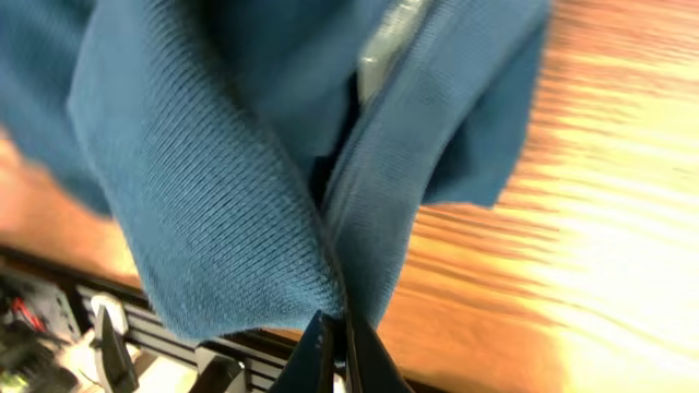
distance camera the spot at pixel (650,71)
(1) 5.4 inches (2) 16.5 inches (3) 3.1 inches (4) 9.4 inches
1
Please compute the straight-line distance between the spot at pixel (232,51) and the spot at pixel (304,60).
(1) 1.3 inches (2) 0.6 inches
1
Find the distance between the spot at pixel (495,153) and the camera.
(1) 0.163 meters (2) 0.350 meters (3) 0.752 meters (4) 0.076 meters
1
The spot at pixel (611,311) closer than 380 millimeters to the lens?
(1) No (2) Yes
2
